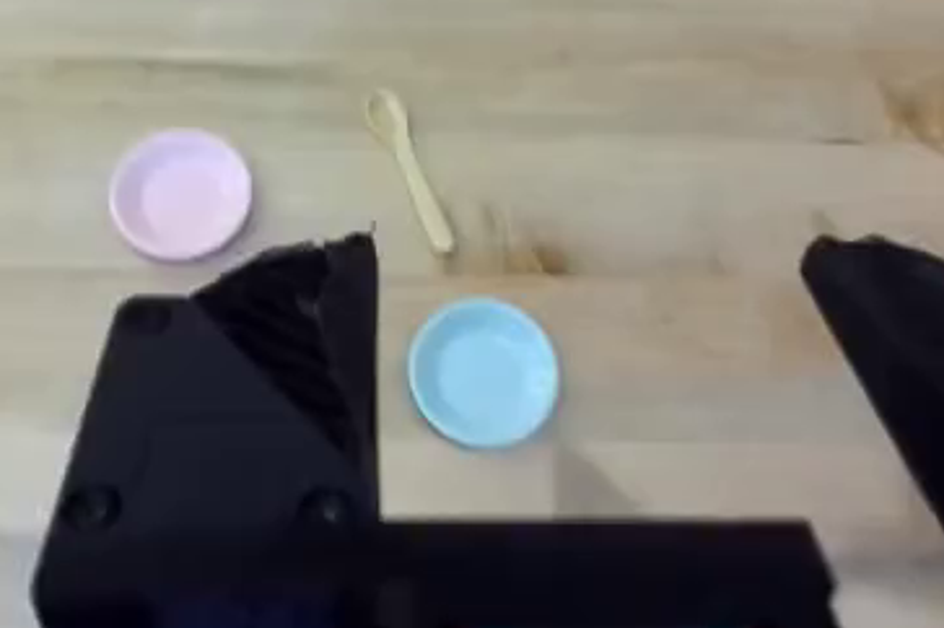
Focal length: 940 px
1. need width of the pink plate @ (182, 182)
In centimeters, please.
roughly 7.8 cm
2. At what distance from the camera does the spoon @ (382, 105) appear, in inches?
roughly 22.7 in
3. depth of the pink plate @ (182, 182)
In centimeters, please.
roughly 54.4 cm
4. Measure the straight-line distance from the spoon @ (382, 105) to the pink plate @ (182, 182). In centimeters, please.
roughly 12.9 cm
